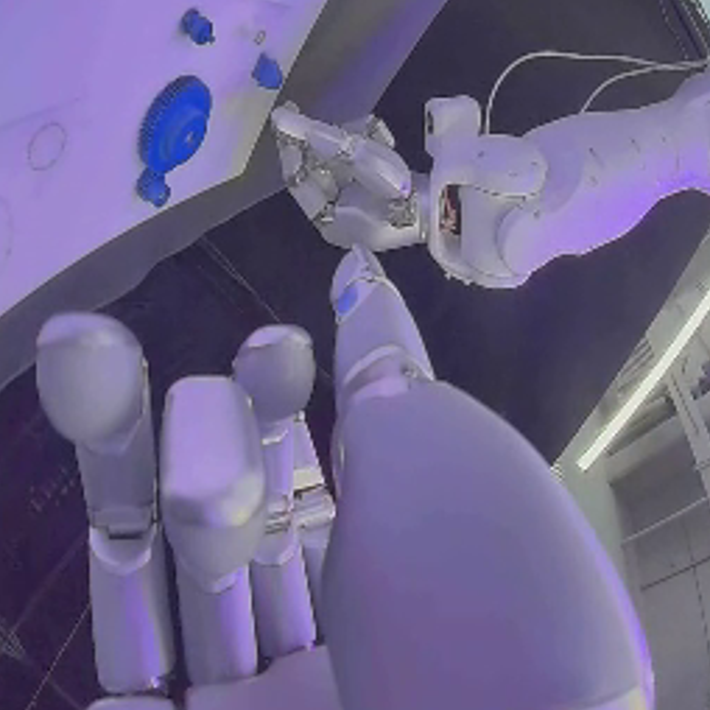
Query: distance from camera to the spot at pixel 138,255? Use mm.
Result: 315 mm.
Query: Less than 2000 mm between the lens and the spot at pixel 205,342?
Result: Yes.
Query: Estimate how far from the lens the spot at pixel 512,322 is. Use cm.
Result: 115.0 cm.
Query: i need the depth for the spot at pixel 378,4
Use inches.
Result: 15.1 in.
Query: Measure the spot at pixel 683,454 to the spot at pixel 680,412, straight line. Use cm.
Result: 30.1 cm.
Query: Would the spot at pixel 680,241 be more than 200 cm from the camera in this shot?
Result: No.
